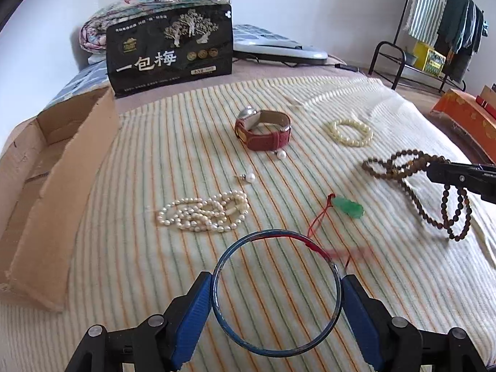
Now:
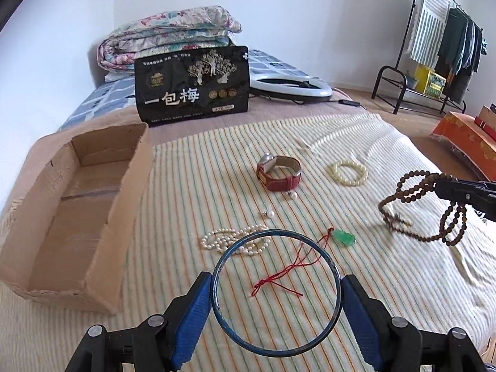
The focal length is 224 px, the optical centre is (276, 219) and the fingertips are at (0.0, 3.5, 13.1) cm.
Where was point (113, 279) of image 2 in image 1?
[53, 268]
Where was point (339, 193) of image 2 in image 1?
[340, 153]
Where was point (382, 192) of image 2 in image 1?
[391, 155]
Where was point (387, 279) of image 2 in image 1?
[403, 259]
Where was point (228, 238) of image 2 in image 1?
[192, 210]
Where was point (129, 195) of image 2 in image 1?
[79, 164]
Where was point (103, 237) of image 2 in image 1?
[33, 216]
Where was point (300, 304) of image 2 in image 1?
[288, 298]
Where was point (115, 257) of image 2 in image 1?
[55, 240]
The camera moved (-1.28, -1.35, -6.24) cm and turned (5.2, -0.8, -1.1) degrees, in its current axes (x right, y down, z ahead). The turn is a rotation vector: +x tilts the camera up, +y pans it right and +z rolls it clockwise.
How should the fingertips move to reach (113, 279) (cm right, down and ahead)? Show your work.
In image 1: (53, 268)
Lens distortion: too large to triangulate
Depth ≈ 15.6 cm
Right of the camera ≈ -14.6 cm
Down from the camera ≈ 5.4 cm
From the fingertips = (right, down, depth) - fingertips = (-14.6, 5.4, 15.6) - (0.0, 3.5, 13.1) = (-14.6, 1.9, 2.5) cm
Is that point where the fingertips would close? no
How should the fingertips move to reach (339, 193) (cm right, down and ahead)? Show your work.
In image 1: (340, 153)
Lens distortion: too large to triangulate
Depth ≈ 29.6 cm
Right of the camera ≈ 8.6 cm
Down from the camera ≈ -3.6 cm
From the fingertips = (right, down, depth) - fingertips = (8.6, -3.6, 29.6) - (0.0, 3.5, 13.1) = (8.6, -7.1, 16.5) cm
Is that point where the fingertips would close? no
